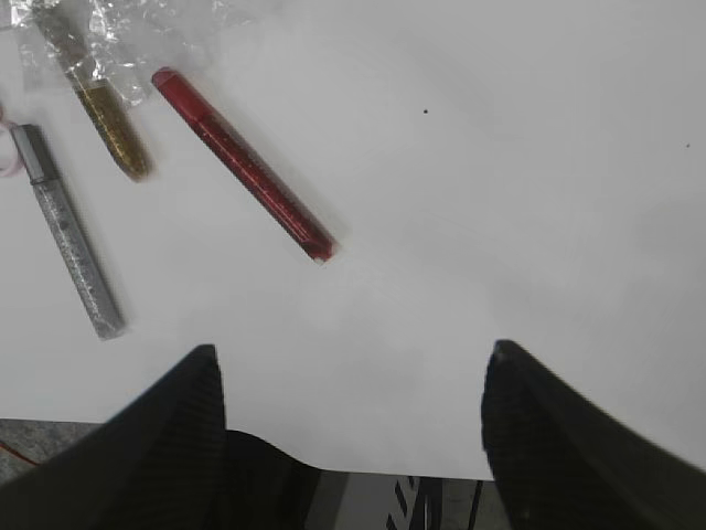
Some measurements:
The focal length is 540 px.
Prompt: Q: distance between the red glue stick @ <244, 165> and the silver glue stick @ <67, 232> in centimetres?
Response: around 11.5 centimetres

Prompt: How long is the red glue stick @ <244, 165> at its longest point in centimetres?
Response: around 13.0 centimetres

